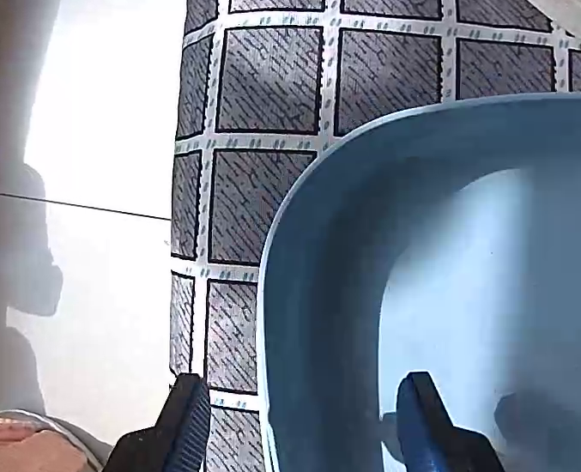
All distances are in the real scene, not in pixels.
* **the point at (101, 239) → the point at (444, 241) length:** 80.7 centimetres
* **the point at (444, 241) depth from viewpoint:** 14.8 centimetres
* **depth at the point at (109, 105):** 86.9 centimetres
* **depth to the point at (218, 380):** 18.5 centimetres
* **the point at (145, 360) camera distance:** 84.3 centimetres
* **the point at (101, 239) distance from viewpoint:** 86.6 centimetres
* **Distance (the point at (109, 105), the point at (145, 360)):** 44.5 centimetres
